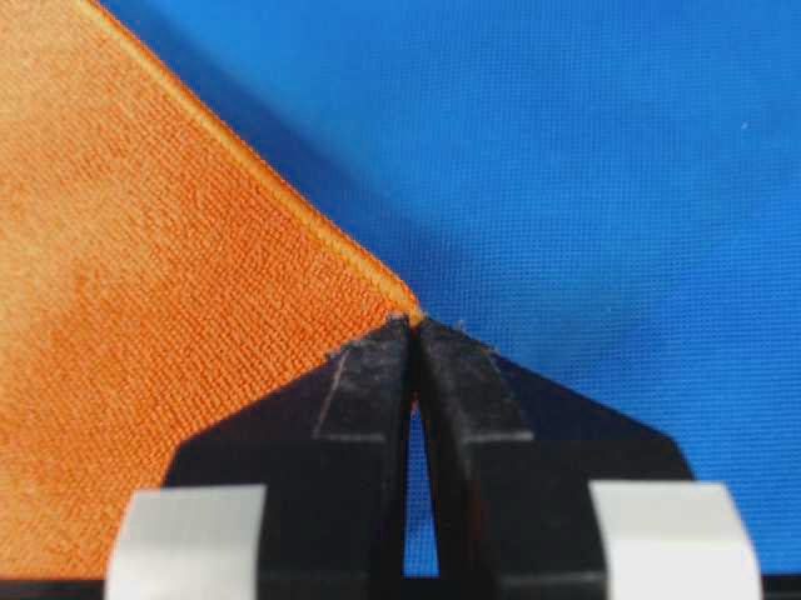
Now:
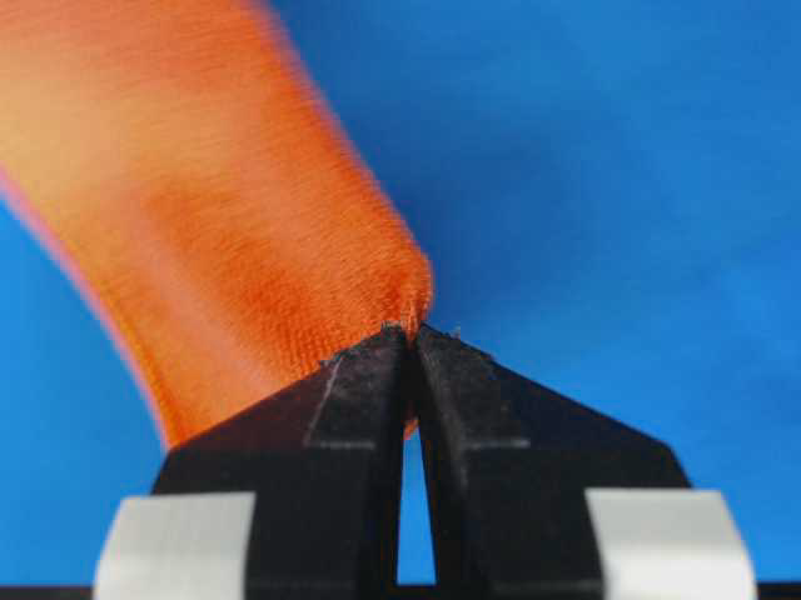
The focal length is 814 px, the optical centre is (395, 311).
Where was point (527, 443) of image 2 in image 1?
on the gripper
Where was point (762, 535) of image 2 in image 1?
out of view
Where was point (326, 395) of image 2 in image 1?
on the gripper
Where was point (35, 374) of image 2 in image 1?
out of view
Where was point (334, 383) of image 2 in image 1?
on the gripper
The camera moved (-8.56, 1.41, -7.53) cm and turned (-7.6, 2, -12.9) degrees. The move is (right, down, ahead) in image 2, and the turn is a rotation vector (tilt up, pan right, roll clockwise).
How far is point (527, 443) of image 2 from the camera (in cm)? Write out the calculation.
Match in image 1: it moves with the camera, so can't triangulate
Depth ≈ 8.5 cm
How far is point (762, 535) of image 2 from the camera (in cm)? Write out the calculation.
Match in image 1: out of view, so can't triangulate
Depth ≈ 28.2 cm
